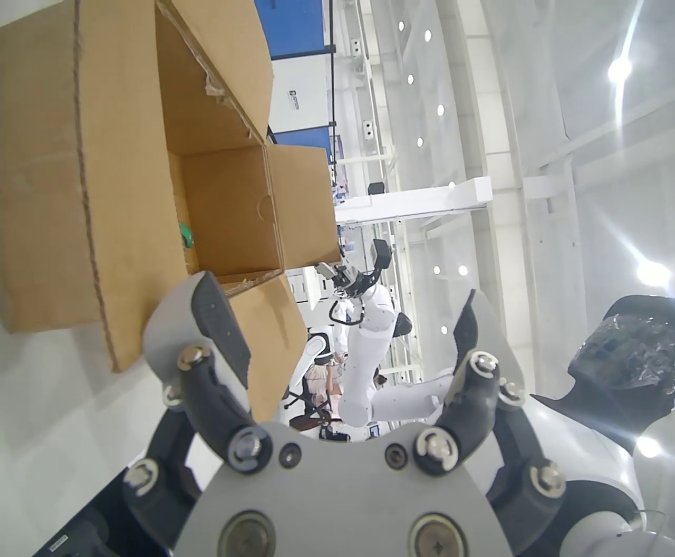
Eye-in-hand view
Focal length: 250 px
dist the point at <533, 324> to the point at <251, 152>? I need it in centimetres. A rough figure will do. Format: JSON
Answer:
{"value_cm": 632}
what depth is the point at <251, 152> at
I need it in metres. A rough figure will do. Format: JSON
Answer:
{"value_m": 0.42}
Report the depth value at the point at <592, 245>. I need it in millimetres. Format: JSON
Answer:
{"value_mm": 3764}
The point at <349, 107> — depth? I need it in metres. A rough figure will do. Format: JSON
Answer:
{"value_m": 6.06}
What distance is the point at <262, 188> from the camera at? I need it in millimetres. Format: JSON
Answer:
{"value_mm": 437}
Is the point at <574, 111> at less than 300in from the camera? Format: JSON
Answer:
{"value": true}
